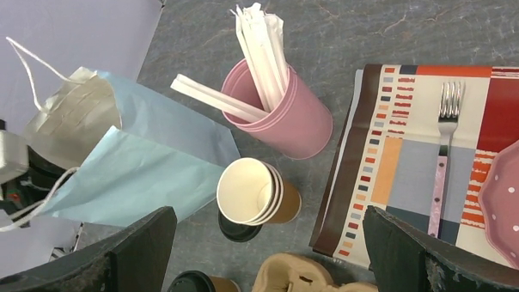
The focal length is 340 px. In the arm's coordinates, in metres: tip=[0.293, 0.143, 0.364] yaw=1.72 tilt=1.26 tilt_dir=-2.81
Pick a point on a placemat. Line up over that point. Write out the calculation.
Placemat: pixel (384, 162)
Spot straight below the gripper: (402, 260)
Error right in the picture: about -0.006 m
Error up in the picture: about 0.136 m
Picture right, in the arm's axes = (cos(yaw), sin(yaw)) = (cos(1.72), sin(1.72)) = (-0.149, 0.989)
Picture up, in the arm's axes = (-sin(yaw), cos(yaw)) = (-0.989, -0.149)
Move = error right * picture right + error up * picture up = -0.006 * (-0.149, 0.989) + 0.136 * (-0.989, -0.149) = (-0.134, -0.026) m
Target = tip + move = (0.293, 0.143) + (-0.134, -0.026) = (0.159, 0.117) m
Distance to move = sqrt((-0.134)^2 + (-0.026)^2) = 0.136 m
Lined up already (within 0.02 m)? 0.136 >= 0.02, so no
